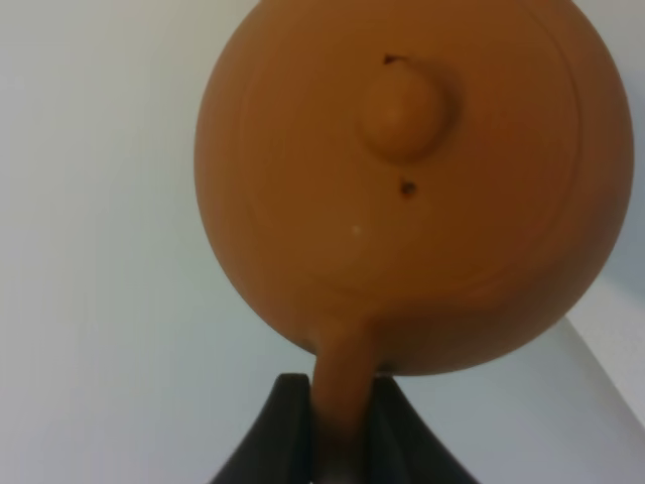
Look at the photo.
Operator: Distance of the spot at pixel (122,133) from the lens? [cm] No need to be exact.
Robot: The depth is 27 cm.
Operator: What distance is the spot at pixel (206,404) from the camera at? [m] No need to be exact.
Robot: It's roughly 0.30 m from the lens.
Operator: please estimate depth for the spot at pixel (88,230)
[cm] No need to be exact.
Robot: About 28 cm.
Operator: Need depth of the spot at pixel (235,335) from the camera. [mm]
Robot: Its depth is about 291 mm.
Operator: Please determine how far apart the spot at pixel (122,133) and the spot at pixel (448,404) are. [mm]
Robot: I'd say 205 mm.
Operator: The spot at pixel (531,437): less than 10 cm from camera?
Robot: No
